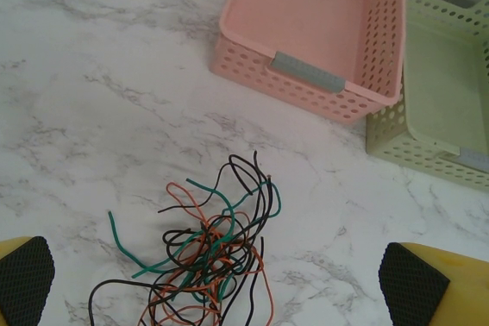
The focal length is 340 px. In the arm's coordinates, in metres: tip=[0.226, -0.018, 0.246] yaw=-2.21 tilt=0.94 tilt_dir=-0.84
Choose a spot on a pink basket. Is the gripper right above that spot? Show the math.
Pink basket: pixel (310, 72)
Where the gripper would land: (149, 284)
Offset right in the image ~ 0.138 m
Offset up in the image ~ 0.201 m
Image right, in the arm's axes = (cos(yaw), sin(yaw)) = (cos(-2.21), sin(-2.21)) = (-0.597, -0.803)
Image up, in the arm's axes = (-sin(yaw), cos(yaw)) = (0.803, -0.597)
Move = offset right * image right + offset up * image up = 0.138 * (-0.597, -0.803) + 0.201 * (0.803, -0.597) = (0.079, -0.231) m
Goal = tip + move = (0.226, -0.018) + (0.079, -0.231) = (0.305, -0.249) m
Distance to move = sqrt(0.079**2 + (-0.231)**2) = 0.244 m
Lined up (within 0.02 m)? 0.244 >= 0.02, so no
